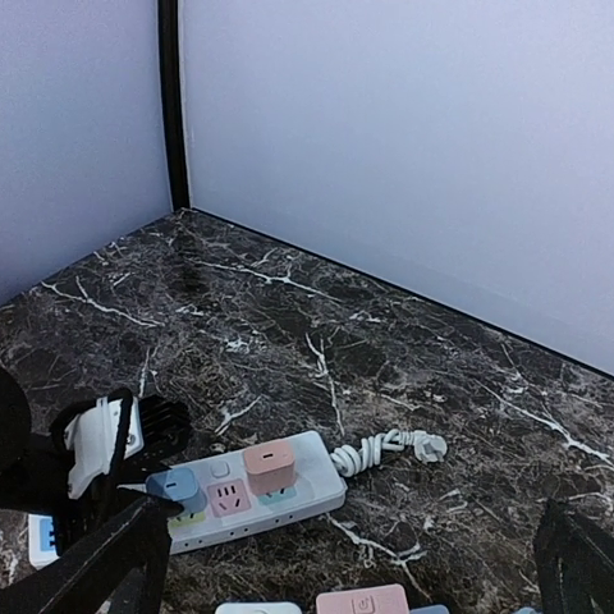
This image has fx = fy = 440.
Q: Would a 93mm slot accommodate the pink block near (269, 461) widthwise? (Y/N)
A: Y
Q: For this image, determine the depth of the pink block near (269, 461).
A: 342mm
